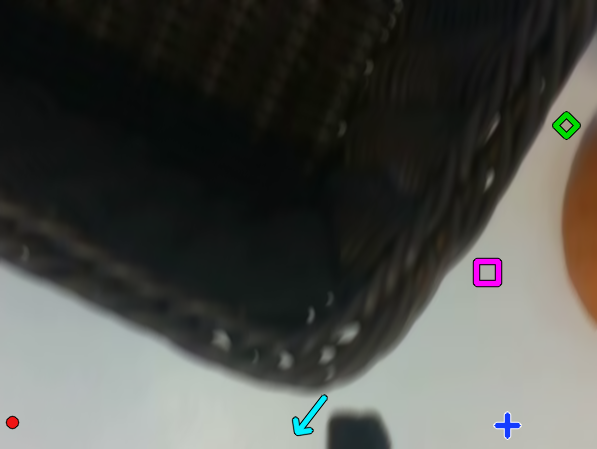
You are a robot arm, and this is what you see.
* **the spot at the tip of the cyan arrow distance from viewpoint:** 24.5 centimetres
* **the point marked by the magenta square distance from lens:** 23.8 centimetres
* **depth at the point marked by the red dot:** 24.7 centimetres
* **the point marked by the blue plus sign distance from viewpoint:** 24.3 centimetres
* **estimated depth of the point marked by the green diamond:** 23.1 centimetres
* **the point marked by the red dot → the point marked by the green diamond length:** 20.6 centimetres
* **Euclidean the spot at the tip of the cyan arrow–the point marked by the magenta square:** 8.2 centimetres
